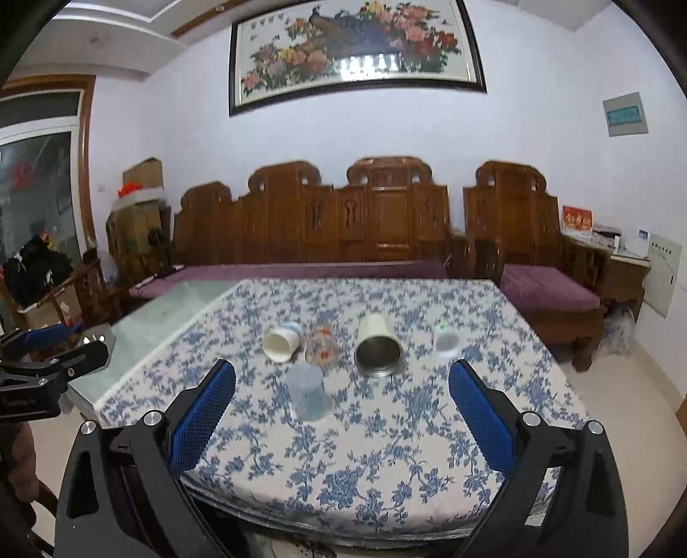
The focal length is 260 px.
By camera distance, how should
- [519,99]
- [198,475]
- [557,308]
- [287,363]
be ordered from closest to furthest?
[198,475] → [287,363] → [557,308] → [519,99]

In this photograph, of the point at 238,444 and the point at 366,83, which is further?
the point at 366,83

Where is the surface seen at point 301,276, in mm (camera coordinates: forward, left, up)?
(1426, 220, 69)

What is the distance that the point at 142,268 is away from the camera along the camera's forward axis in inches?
63.02

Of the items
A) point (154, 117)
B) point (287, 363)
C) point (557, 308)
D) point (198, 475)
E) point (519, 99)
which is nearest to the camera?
point (198, 475)

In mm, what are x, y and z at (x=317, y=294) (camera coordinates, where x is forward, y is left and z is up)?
(878, 83, -18)

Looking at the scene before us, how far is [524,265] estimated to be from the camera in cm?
137.5

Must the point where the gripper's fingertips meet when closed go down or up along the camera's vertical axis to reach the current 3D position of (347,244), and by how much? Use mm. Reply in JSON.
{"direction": "up", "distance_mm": 316}

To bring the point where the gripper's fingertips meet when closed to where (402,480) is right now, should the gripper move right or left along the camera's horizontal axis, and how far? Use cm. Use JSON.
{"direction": "right", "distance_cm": 7.8}

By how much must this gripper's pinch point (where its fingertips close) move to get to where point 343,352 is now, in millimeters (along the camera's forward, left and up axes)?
(437, -1, -101)

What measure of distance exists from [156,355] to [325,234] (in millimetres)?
1268

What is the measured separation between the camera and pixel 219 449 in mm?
321

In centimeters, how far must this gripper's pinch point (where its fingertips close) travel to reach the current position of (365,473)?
26.4

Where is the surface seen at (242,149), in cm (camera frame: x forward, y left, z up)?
(165.4, 73.5, 103.0)

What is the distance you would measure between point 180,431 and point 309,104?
1906 millimetres

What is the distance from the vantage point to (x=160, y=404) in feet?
1.301

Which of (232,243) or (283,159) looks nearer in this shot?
(283,159)

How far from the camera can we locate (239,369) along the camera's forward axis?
51.5cm

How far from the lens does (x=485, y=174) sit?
1.363 meters

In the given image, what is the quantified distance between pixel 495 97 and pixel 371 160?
1001 mm

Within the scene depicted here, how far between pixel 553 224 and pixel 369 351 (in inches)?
64.36

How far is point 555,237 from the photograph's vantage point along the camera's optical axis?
128.0 cm

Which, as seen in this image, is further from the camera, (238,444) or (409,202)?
(409,202)

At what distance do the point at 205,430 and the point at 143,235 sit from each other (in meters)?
2.274

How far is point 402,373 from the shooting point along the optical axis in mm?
483

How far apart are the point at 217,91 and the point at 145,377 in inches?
84.54

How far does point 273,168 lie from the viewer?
1.641 meters
